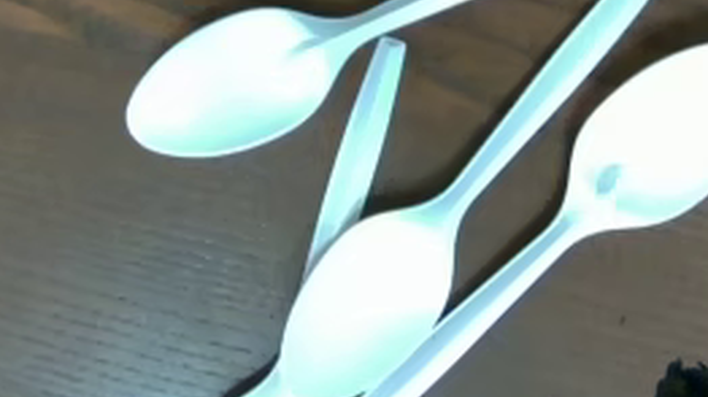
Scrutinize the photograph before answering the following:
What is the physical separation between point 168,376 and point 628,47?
0.537ft

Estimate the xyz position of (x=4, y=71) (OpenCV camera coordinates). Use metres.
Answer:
(-0.105, -0.038, 0.250)

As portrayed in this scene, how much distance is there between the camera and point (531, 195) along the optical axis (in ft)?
0.860

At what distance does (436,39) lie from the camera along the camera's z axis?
0.258 meters

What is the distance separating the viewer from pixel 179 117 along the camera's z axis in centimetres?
24.1

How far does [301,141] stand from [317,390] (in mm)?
69

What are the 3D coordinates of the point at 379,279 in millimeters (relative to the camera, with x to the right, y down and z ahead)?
(6, 22, 250)

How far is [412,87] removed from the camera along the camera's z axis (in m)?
0.258

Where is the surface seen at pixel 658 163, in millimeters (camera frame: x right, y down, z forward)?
(82, -10, 254)

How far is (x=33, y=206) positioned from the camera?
0.253m

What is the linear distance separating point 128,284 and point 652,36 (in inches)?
6.62

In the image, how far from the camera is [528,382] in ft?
0.870

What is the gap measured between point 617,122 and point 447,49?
0.166 ft

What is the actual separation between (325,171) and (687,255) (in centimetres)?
10.5

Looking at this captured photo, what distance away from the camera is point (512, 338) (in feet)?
0.867

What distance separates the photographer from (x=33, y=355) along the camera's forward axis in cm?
25.6

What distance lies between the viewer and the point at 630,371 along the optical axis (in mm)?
267

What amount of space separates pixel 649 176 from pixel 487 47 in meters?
0.056
